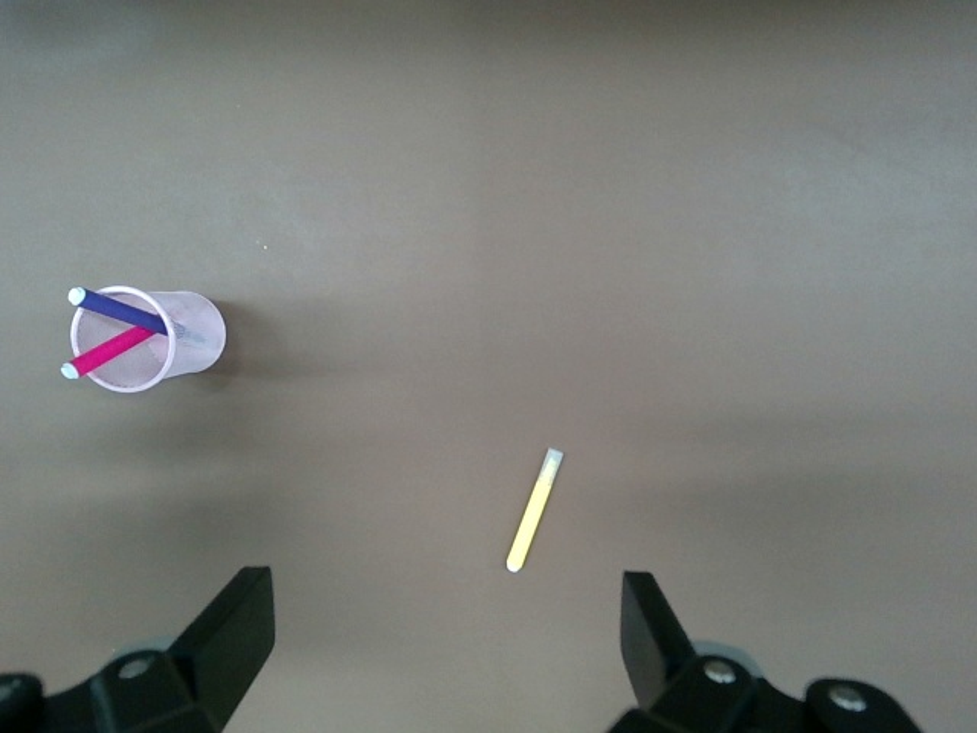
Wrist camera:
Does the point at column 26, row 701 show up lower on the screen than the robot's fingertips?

yes

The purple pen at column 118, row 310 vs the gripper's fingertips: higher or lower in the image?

higher

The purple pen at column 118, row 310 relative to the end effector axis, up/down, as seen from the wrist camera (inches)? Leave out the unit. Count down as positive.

-2.8

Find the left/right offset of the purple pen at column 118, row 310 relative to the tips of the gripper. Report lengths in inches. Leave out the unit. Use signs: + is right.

-11.4

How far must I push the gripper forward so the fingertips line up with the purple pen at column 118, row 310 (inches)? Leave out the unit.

12.7

